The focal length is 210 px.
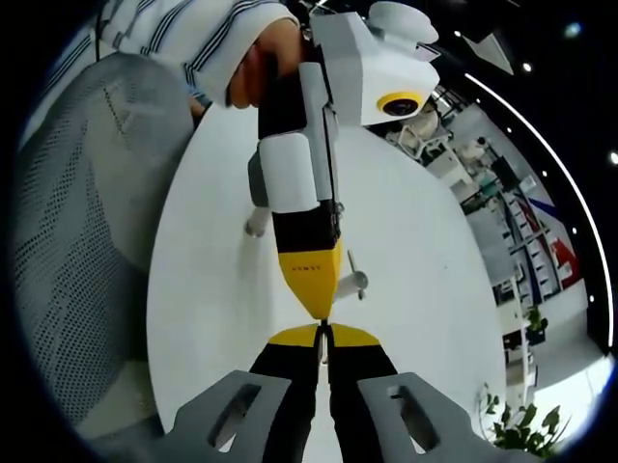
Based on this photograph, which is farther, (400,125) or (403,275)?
(400,125)

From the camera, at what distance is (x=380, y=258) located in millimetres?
325

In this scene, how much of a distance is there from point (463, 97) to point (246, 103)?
6.470 m

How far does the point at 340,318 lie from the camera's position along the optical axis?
23.1cm

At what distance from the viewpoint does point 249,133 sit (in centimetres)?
30.2

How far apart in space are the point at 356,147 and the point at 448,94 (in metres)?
5.992

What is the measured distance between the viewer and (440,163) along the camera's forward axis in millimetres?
2912

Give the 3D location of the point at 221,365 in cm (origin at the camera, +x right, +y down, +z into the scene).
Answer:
(-8.8, 11.6, 14.0)

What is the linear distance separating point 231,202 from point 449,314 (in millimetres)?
482

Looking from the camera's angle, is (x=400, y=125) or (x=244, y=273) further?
(x=400, y=125)

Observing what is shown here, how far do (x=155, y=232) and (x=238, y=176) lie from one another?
0.131m

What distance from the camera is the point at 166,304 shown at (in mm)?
139

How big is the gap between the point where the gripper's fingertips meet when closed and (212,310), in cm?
10.9

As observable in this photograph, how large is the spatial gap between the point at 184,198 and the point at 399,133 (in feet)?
7.566

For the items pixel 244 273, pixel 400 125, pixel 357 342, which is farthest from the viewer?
pixel 400 125

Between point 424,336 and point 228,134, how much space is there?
47.6cm

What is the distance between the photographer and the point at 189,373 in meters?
0.120

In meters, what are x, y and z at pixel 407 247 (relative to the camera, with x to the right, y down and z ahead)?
(0.180, 0.024, 0.390)

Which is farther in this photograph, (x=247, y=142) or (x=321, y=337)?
(x=247, y=142)

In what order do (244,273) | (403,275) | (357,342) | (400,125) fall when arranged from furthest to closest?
(400,125) > (403,275) > (244,273) > (357,342)

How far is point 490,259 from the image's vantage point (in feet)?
2.566

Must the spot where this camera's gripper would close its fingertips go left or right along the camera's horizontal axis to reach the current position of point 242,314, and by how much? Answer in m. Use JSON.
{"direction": "left", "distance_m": 0.077}

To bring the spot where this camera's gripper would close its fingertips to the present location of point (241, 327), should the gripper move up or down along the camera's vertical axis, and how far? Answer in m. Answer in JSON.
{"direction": "down", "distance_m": 0.025}

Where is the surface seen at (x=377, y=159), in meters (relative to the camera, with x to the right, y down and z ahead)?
(0.159, -0.211, 0.524)

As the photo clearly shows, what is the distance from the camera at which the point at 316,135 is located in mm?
72

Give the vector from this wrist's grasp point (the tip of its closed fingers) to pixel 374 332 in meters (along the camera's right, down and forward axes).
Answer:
(0.069, 0.068, 0.121)

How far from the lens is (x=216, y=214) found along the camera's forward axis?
20.9 centimetres
